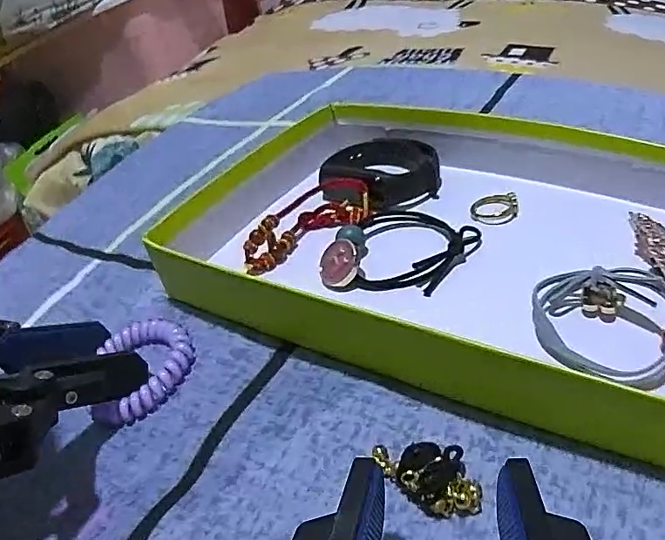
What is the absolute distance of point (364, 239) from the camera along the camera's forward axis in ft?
0.819

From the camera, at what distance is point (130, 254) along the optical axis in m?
0.294

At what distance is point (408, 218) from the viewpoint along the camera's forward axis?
248mm

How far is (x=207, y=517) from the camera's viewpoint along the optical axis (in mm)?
153

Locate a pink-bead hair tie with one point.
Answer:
[345, 263]

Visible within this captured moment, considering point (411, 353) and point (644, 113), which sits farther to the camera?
point (644, 113)

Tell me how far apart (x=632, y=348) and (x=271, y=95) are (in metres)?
0.384

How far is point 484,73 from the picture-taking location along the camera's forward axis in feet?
1.339

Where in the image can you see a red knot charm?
[275, 241]

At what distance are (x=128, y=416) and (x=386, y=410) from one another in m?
0.101

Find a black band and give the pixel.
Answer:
(384, 163)

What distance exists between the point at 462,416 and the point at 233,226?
6.48 inches

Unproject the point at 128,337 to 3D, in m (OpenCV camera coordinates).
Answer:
(-0.093, 0.027, 0.229)

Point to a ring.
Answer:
(493,206)

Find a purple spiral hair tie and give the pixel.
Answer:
(153,367)

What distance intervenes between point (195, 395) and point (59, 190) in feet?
2.424

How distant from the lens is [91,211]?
0.355m

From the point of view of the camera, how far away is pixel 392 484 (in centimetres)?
15.0

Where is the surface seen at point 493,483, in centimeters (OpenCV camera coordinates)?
(4.6, 6.2, 14.2)

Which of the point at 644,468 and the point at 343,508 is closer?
the point at 343,508

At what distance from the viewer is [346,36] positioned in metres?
0.872

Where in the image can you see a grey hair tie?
(593, 315)

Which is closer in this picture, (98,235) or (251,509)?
(251,509)
